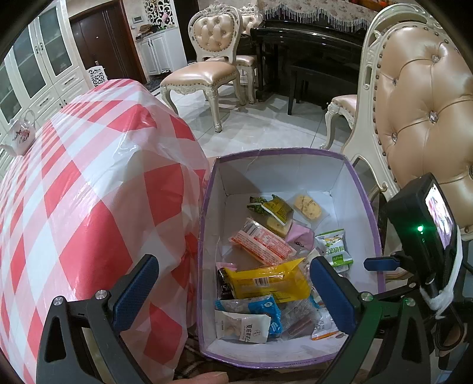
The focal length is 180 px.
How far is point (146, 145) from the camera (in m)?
0.151
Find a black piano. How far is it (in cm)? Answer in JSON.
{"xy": [275, 55], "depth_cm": 128.2}
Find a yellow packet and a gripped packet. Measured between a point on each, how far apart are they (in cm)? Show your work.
Yellow packet: at (283, 280), depth ≈ 23.5 cm
Gripped packet: at (265, 245), depth ≈ 28.8 cm
Difference in the image plane ≈ 4.4 cm
Depth difference = 28.8 - 23.5 = 5.3 cm
Distance = sqrt(difference in the image plane^2 + depth difference^2) = sqrt(4.4^2 + 5.3^2) = 6.9 cm
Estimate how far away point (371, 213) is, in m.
0.220
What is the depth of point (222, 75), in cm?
110.6
